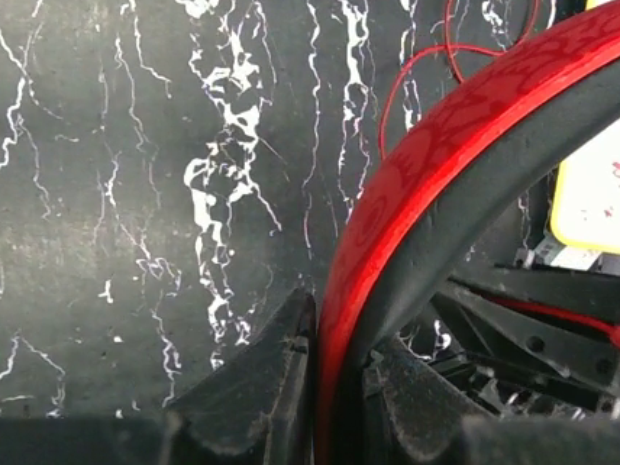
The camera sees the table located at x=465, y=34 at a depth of 0.550m.
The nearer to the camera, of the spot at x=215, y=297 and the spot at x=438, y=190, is the spot at x=438, y=190.
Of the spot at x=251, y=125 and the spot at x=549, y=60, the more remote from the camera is the spot at x=251, y=125.
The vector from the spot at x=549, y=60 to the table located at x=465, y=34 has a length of 0.487m.
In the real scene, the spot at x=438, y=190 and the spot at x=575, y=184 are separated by 0.595m, point to point.
